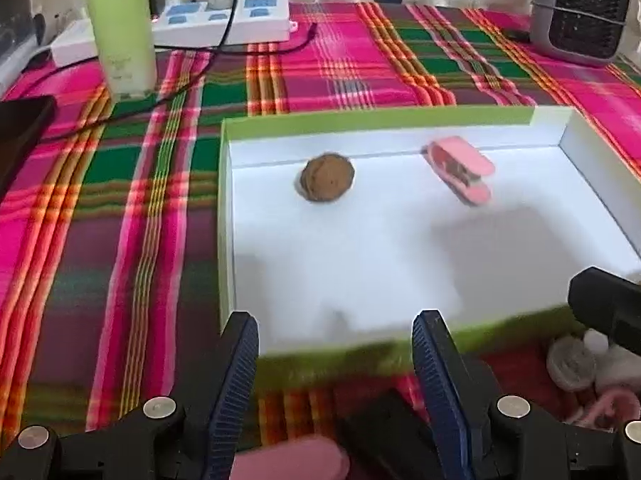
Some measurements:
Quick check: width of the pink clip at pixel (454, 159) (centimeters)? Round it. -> 3 cm.
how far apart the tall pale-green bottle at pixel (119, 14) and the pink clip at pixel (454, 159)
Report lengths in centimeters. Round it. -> 26 cm.
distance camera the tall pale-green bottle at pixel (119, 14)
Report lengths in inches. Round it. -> 11 in.
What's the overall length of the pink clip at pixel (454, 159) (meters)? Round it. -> 0.04 m.
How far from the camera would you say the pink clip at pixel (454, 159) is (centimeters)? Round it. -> 25 cm.
